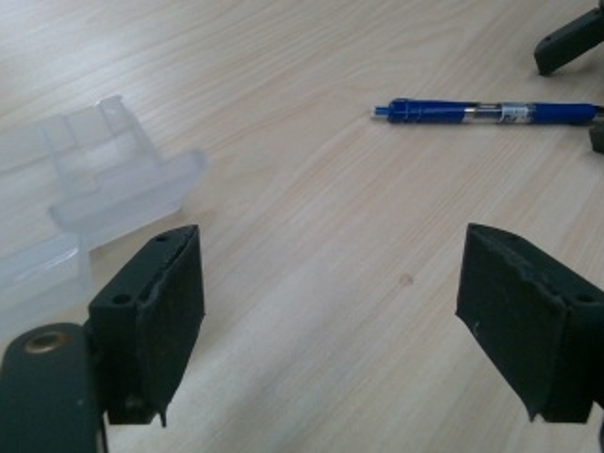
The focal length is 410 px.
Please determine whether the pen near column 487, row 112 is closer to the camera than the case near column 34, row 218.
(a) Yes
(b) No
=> (b)
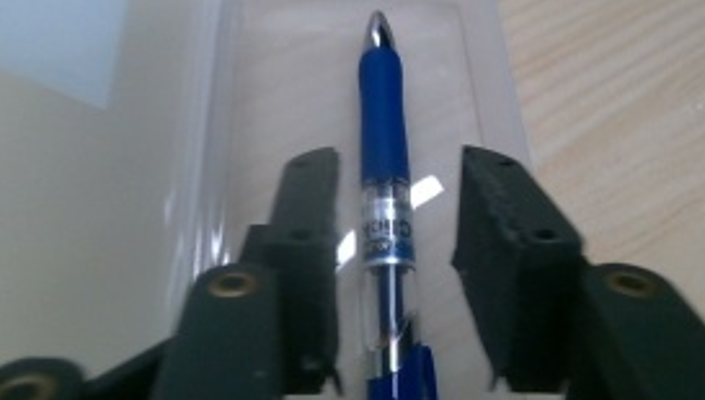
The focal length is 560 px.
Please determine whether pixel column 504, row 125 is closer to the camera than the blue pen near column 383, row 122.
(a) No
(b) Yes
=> (a)
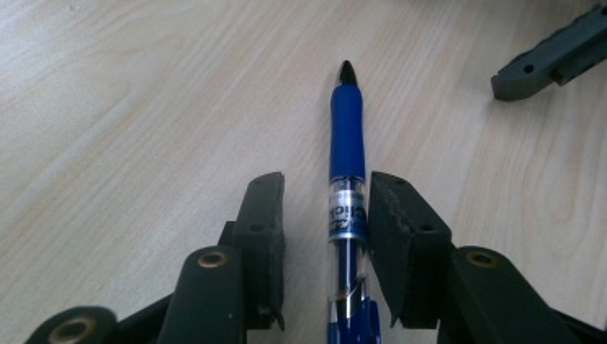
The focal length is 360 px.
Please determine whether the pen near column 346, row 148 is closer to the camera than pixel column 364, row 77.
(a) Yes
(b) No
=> (a)
